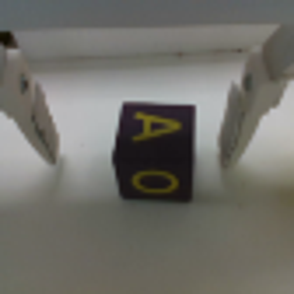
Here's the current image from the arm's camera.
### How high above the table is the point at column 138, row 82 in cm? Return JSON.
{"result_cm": 0.0}

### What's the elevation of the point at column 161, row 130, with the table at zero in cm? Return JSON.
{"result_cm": 3.6}

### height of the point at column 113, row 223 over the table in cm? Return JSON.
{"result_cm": 0.0}

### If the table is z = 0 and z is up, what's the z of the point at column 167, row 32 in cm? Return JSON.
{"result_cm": 1.7}

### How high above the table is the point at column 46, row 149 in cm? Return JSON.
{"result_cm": 2.0}

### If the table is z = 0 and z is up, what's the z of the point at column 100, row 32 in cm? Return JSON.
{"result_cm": 2.0}

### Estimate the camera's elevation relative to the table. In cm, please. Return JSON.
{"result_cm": 16.7}

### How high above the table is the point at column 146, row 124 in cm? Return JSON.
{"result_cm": 3.6}

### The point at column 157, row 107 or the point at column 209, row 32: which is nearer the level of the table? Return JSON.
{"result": "point at column 209, row 32"}

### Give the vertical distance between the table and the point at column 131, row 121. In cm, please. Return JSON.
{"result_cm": 3.6}

